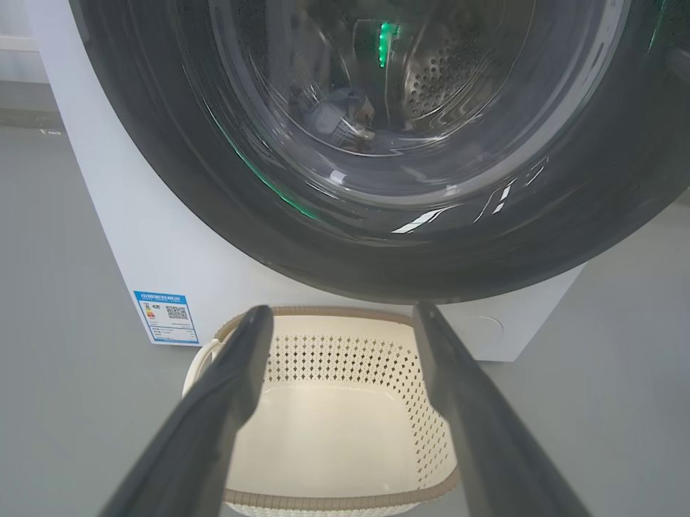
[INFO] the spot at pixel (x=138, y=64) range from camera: 0.258 metres.
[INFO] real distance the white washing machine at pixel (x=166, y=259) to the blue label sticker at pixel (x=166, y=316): 0.113 metres.
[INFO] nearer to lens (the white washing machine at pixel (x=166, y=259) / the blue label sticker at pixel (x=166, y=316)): The white washing machine.
